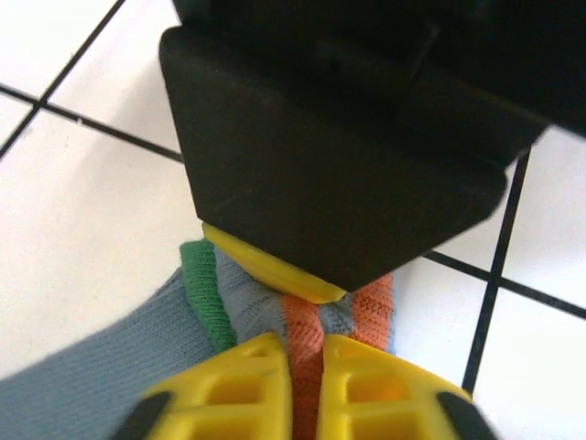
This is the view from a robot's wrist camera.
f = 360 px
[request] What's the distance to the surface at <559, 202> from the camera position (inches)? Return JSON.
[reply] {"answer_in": 5.4}
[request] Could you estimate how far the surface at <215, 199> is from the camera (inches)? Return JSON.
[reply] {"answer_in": 2.9}
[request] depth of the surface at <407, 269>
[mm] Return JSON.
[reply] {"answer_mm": 130}
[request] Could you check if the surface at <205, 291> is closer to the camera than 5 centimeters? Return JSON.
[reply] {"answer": false}
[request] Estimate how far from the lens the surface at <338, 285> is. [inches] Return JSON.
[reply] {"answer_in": 3.1}
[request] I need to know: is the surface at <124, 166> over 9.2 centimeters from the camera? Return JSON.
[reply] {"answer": true}
